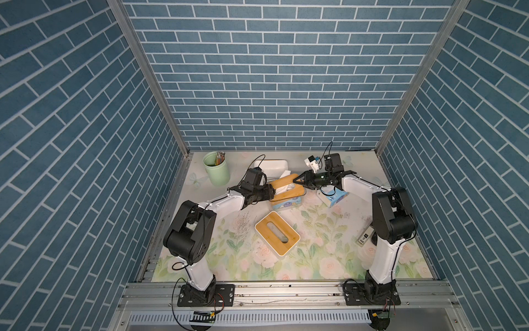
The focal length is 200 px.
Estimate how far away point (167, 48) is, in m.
0.829
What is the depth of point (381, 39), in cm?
80.5
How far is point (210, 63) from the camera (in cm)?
87.1
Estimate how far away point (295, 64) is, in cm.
87.3
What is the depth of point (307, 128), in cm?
114.2
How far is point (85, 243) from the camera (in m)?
0.603
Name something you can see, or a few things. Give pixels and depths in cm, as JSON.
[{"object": "aluminium mounting rail", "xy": [135, 297], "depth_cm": 76.0}, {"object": "bundle of coloured pencils", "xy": [220, 156], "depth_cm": 95.8}]
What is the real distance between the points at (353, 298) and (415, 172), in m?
0.628
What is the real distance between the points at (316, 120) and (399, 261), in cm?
75.2
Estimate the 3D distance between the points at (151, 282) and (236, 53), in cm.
97.2
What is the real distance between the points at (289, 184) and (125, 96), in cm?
74.3
